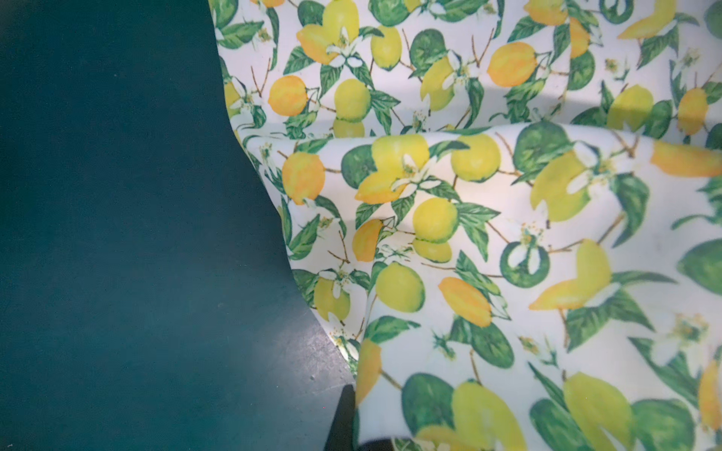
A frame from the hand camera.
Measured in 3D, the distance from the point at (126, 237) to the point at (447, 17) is 25 cm.
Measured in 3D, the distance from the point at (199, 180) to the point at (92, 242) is 9 cm.
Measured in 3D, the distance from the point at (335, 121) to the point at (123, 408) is 25 cm.
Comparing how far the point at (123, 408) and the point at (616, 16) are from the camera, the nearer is the point at (616, 16).
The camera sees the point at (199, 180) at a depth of 17 cm.
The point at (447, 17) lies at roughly 15 cm from the camera.
